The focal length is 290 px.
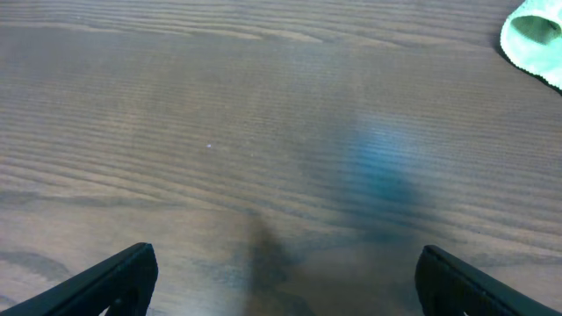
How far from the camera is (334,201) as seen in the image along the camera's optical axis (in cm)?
19.5

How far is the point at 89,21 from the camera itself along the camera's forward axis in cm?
32.8

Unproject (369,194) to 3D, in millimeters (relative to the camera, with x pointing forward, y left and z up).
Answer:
(196, -59, -25)

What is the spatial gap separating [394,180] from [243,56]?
0.590 feet

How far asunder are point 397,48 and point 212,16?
19.8 cm

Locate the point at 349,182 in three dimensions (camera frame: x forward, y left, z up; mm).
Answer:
(202, -47, -17)

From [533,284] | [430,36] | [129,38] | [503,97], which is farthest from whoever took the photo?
[129,38]

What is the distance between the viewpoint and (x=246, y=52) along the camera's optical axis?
0.278 meters

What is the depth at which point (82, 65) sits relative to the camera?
11.37 inches

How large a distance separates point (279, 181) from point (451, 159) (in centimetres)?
12.5

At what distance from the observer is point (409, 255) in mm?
174

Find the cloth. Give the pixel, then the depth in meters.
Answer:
[535,36], 0.246 meters

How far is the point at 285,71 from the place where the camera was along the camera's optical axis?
0.857 feet

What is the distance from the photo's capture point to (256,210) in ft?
0.646

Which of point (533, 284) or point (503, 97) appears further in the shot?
point (503, 97)

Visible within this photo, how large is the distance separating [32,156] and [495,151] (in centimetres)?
36.5

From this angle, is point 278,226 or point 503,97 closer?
point 278,226

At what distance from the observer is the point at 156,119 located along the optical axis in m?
0.245
